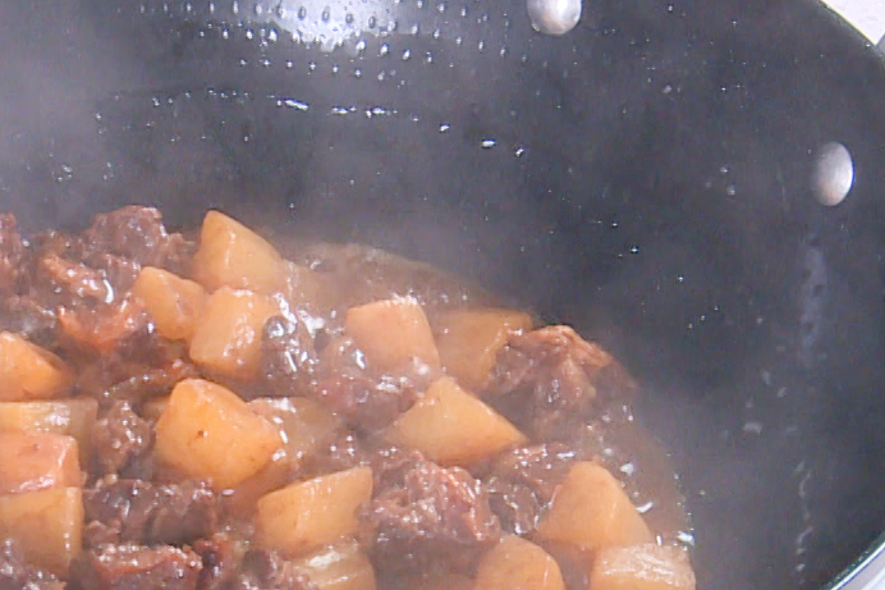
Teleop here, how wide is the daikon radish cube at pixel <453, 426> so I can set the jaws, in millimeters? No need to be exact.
Around 20 mm

